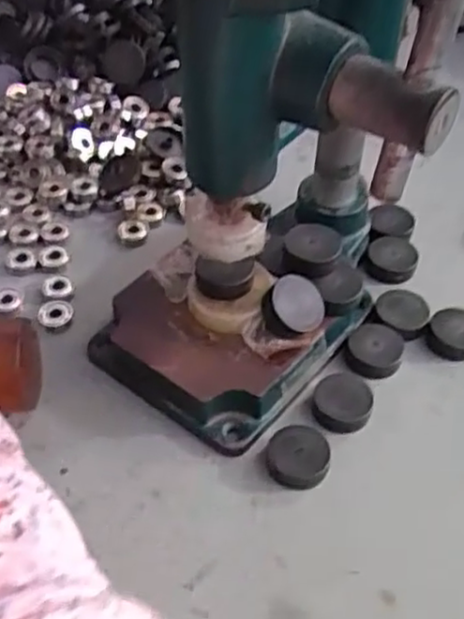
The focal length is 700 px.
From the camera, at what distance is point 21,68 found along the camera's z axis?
57.5cm

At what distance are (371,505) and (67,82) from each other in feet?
1.345

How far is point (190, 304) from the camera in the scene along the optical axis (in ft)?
1.302

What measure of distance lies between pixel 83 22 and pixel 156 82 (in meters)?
0.079

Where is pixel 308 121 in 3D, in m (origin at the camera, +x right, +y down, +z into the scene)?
(0.033, -0.081, 0.310)

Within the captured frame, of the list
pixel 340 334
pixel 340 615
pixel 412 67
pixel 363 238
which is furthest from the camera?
pixel 363 238

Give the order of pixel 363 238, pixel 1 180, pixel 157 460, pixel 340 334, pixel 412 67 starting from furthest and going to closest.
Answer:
pixel 1 180 → pixel 363 238 → pixel 340 334 → pixel 157 460 → pixel 412 67

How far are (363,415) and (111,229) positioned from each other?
0.732 feet

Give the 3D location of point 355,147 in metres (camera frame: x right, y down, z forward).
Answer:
(0.071, -0.093, 0.415)

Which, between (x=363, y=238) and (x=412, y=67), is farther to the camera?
(x=363, y=238)

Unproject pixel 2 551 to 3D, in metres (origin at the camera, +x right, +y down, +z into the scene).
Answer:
(-0.077, 0.081, 0.228)

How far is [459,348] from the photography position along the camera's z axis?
1.369 ft

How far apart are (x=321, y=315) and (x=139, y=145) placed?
0.743 ft

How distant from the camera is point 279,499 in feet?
1.179

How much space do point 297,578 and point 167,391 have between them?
119mm

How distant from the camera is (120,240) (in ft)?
1.594

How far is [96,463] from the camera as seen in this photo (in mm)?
365

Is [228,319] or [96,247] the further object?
[96,247]

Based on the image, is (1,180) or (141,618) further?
(1,180)

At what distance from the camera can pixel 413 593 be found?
0.328 meters

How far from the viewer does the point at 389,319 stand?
0.431 metres

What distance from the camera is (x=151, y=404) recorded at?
0.395m

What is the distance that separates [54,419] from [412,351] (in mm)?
215
